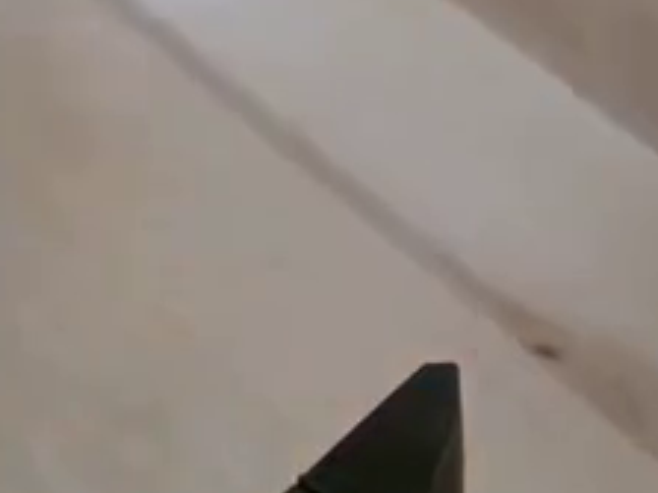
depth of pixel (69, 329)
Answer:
It's about 238 mm away.
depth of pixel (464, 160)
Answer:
It's about 193 mm away.
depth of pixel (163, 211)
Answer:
It's about 225 mm away.
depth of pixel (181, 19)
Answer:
It's about 221 mm away.
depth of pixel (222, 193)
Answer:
It's about 218 mm away.
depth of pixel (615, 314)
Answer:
It's about 181 mm away.
